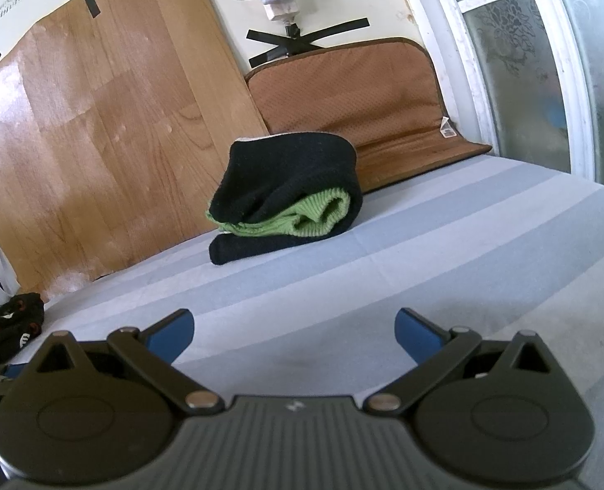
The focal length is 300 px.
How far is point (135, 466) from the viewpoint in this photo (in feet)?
0.120

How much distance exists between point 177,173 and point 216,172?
7.7cm

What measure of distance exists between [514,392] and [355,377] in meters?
0.111

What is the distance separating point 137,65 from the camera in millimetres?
440

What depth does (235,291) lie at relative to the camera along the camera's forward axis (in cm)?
29.0

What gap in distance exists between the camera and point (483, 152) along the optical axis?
410mm

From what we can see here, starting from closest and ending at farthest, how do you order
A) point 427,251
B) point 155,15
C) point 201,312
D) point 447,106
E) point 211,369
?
point 211,369 < point 427,251 < point 201,312 < point 155,15 < point 447,106

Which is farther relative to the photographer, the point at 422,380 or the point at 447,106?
the point at 447,106

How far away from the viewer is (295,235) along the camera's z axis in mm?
329

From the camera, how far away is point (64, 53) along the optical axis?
1.279ft

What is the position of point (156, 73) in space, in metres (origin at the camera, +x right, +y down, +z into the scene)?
(-0.264, -0.310, 0.454)

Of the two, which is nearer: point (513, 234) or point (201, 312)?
point (513, 234)

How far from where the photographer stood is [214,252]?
1.183ft

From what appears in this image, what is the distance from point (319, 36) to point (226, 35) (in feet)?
0.557

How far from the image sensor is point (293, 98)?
497 mm

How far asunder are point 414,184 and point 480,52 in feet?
1.093

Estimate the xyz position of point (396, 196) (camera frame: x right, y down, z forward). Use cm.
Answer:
(11.5, -5.9, 36.1)

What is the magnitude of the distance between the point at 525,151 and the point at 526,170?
231 millimetres

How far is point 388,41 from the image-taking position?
1.571 ft

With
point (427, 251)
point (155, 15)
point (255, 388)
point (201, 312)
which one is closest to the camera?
point (255, 388)

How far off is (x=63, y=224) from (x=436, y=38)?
2.808 ft

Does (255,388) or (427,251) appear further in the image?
(427,251)

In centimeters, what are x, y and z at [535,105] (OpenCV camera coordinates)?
(38.6, -22.6, 36.2)
